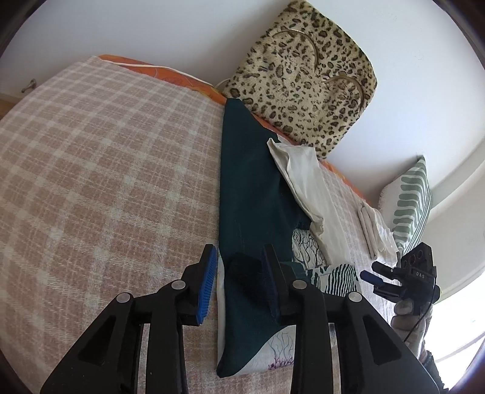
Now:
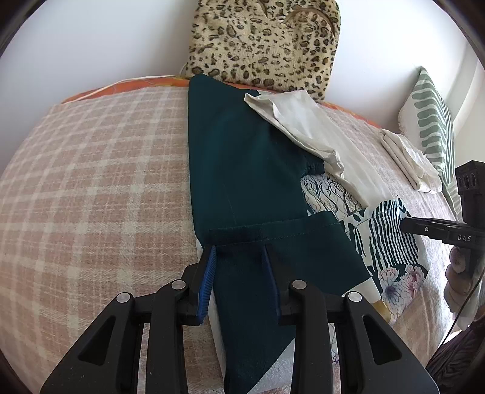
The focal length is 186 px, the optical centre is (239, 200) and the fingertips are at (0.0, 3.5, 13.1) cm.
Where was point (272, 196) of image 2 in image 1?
[272, 238]
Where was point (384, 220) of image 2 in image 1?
[340, 277]
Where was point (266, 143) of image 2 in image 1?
[275, 193]
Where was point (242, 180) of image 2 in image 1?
[255, 219]
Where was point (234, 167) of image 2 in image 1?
[251, 207]
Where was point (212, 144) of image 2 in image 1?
[238, 180]
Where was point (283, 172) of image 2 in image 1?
[283, 222]
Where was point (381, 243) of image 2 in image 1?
[333, 293]
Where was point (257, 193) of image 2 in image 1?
[263, 233]
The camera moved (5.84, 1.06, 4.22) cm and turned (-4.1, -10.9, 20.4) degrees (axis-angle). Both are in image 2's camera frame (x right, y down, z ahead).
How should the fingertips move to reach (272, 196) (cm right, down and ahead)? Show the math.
Match in image 1: (272, 238)
Lens distortion: small
With the camera's turn undone = (272, 238) rotated by (4.1, 10.9, -20.4) degrees = (319, 205)
Shift in x = 319 - 272 = 47 px
Pixels from centre = 319 - 239 = 80 px
Depth = (focal length * move right - pixels from centre * move ahead) / shift = (186 * 5.84 - 80 * 4.22) / 47 = (1086.24 - 337.6) / 47 = 748.64 / 47 = 15.9 cm
Right of the camera = (x - centre x) * depth / focal length = (272 - 239) * 15.9 / 186 = 2.8 cm
Down from the camera = (y - centre y) * depth / focal length = (196 - 200) * 15.9 / 186 = -0.3 cm
Offset = (right, down, depth) - fingertips = (2.8, -0.3, 15.9) - (0.0, 3.5, 13.1) = (2.8, -3.8, 2.8) cm
Between the fingers? no
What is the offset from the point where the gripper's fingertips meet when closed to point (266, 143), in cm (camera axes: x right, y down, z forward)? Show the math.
Match in image 1: (275, 193)
Lens distortion: small
With the camera's turn undone = (275, 193) rotated by (4.1, 10.9, -20.4) degrees = (306, 160)
Shift in x = 306 - 266 = 40 px
Pixels from centre = 306 - 239 = 67 px
Depth = (focal length * move right - pixels from centre * move ahead) / shift = (186 * 5.84 - 67 * 4.22) / 40 = (1086.24 - 282.74) / 40 = 803.5 / 40 = 20.1 cm
Right of the camera: about 3.0 cm
Down from the camera: about -6.4 cm
Offset = (right, down, depth) - fingertips = (3.0, -6.4, 20.1) - (0.0, 3.5, 13.1) = (3.0, -9.9, 7.0) cm
Between the fingers? no
